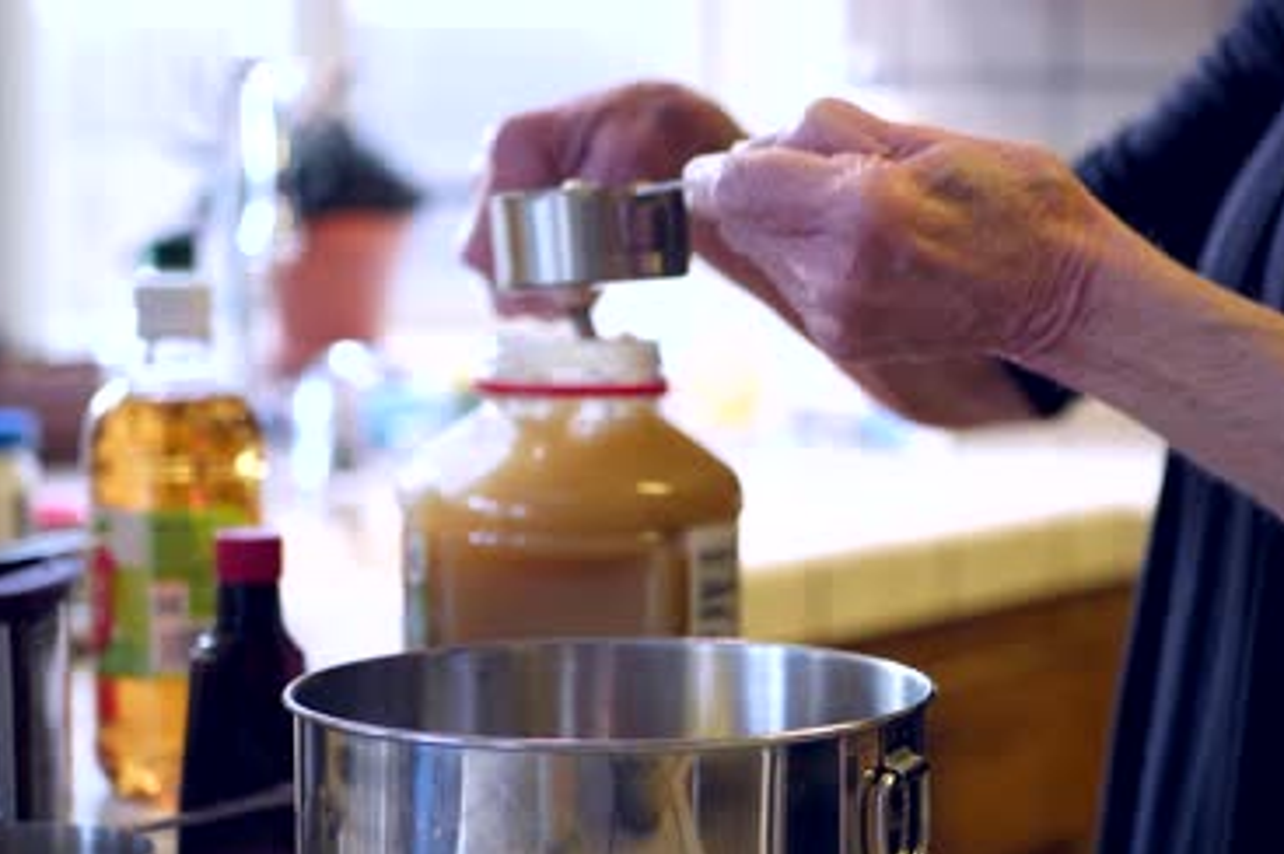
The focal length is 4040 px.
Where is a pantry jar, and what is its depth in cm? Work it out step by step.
Pixel: (568, 505)
Edges: (404, 509), (739, 502)
Size in the image = √((739 − 404)² + (509 − 502)²) = 335 px
Physical size ≈ 12.1 cm
Depth = focal length × physical size ÷ size in the image = 4040 × 12.1 ÷ 335 = 145.9 cm
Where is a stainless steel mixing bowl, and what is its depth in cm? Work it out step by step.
Pixel: (593, 799)
Edges: (299, 834), (921, 764)
Size in the image = √((921 − 299)² + (834 − 764)²) = 626 px
Physical size ≈ 18.4 cm
Depth = focal length × physical size ÷ size in the image = 4040 × 18.4 ÷ 626 = 118.7 cm
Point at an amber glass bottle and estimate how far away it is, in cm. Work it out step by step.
Pixel: (162, 526)
Edges: (134, 792), (183, 281)
Size in the image = √((183 − 134)² + (792 − 281)²) = 513 px
Physical size ≈ 20.2 cm
Depth = focal length × physical size ÷ size in the image = 4040 × 20.2 ÷ 513 = 159.1 cm
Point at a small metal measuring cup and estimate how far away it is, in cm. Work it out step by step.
Pixel: (589, 236)
Edges: (491, 246), (690, 225)
Size in the image = √((690 − 491)² + (246 − 225)²) = 200 px
Physical size ≈ 7.0 cm
Depth = focal length × physical size ÷ size in the image = 4040 × 7.0 ÷ 200 = 141.4 cm
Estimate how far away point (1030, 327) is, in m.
1.39
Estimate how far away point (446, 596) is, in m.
1.46
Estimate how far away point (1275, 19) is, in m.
1.73
